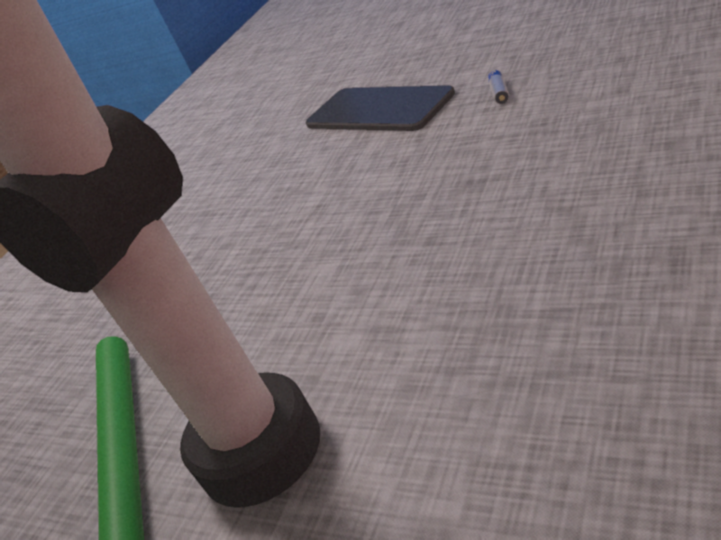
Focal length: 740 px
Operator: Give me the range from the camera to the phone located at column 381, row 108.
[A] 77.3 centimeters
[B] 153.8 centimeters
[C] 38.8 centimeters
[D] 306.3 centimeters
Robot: [A]
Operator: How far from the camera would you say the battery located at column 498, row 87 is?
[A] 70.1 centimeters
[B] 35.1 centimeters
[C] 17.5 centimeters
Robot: [A]
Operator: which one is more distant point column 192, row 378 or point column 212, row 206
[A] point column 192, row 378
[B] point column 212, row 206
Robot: [B]
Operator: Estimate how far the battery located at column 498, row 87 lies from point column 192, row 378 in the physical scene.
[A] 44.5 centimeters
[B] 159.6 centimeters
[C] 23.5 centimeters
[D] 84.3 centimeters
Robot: [A]
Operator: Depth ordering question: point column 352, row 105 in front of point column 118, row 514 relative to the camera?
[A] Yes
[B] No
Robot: [B]
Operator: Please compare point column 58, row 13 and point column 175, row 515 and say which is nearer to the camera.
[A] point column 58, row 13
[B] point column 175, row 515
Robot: [B]
